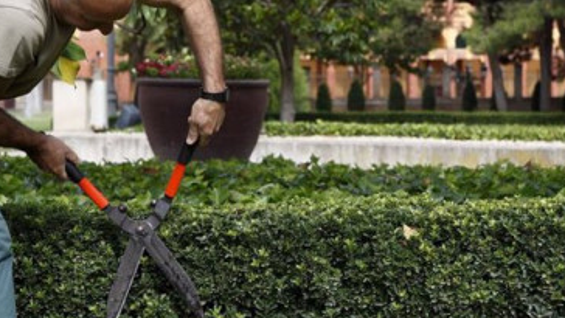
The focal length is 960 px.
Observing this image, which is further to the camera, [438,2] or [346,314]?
[438,2]

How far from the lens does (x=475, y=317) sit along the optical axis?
3.63m

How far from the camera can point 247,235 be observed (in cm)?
356

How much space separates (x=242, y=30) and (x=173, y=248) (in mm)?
15329

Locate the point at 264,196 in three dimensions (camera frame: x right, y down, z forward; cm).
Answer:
(-8, 16, 414)

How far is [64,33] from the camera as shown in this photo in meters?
3.06

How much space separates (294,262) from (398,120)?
20.7 meters

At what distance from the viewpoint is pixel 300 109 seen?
1178 inches

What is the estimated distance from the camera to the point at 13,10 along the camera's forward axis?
277 centimetres

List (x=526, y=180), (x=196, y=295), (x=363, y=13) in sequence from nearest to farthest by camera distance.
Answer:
(x=196, y=295) < (x=526, y=180) < (x=363, y=13)

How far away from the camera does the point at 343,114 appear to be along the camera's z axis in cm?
2517

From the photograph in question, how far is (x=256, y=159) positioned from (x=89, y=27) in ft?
28.3

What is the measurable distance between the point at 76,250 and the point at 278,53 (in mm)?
16090

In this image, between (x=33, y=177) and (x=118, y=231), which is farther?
(x=33, y=177)

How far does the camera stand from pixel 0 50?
9.07 feet

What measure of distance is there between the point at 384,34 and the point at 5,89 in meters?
24.6

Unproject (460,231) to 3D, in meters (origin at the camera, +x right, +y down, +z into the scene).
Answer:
(0.67, 0.27, 3.60)

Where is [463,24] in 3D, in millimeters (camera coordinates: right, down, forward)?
(7345, -5485, 38937)

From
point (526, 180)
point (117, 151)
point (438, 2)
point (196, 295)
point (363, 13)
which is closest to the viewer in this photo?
point (196, 295)

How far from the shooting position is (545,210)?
3.64 m

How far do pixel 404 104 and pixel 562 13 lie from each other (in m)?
15.8

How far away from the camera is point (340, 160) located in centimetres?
1194
